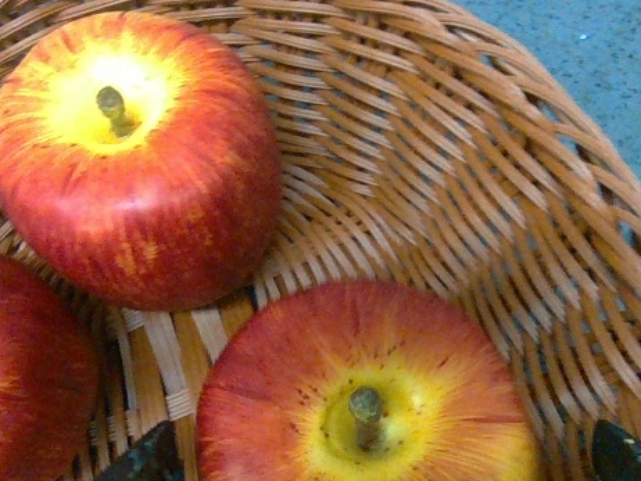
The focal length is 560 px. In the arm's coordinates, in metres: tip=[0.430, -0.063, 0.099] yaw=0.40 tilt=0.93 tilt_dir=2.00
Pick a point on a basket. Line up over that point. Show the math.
Basket: pixel (450, 173)
Going straight down, the gripper lands at: (373, 429)
Error right in the image ≈ 0.026 m
Error up in the image ≈ 0.081 m
Image right, in the arm's axes = (cos(yaw), sin(yaw)) = (cos(0.40), sin(0.40)) = (0.921, 0.389)
Image up, in the arm's axes = (-sin(yaw), cos(yaw)) = (-0.389, 0.921)
Move = error right × image right + error up × image up = 0.026 × (0.921, 0.389) + 0.081 × (-0.389, 0.921) = (-0.008, 0.085) m
New position = tip + move = (0.430, -0.063) + (-0.008, 0.085) = (0.422, 0.022) m
Length of the move = √((-0.008)² + 0.085²) = 0.085 m
Lined up before the move (within 0.02 m)? 0.085 ≥ 0.02, so no
